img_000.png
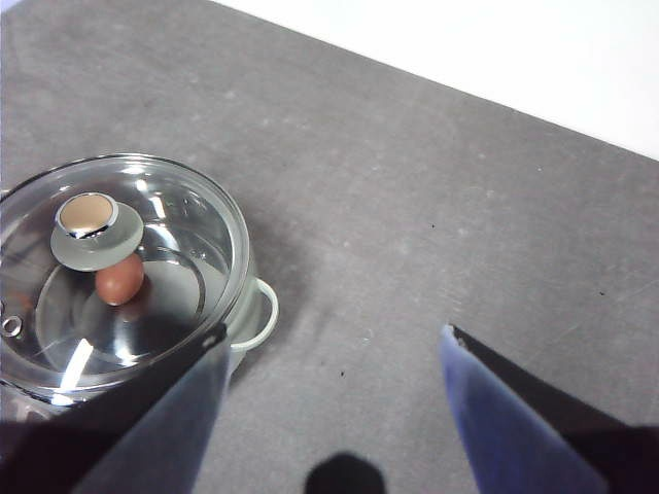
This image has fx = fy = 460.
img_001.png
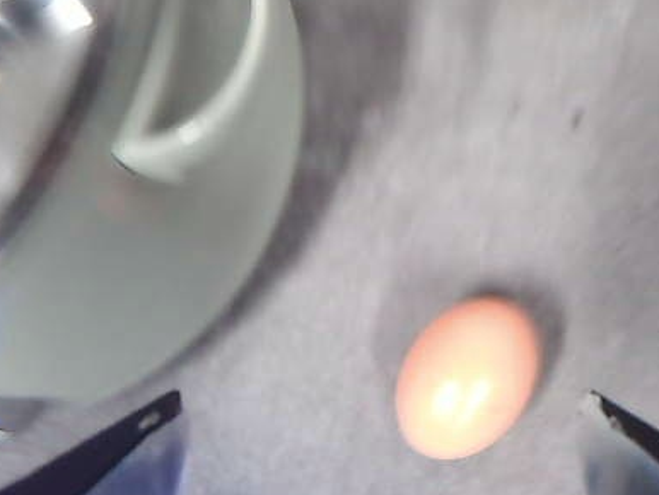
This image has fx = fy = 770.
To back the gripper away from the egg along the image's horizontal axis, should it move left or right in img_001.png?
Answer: Left
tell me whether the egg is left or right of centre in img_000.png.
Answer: Left
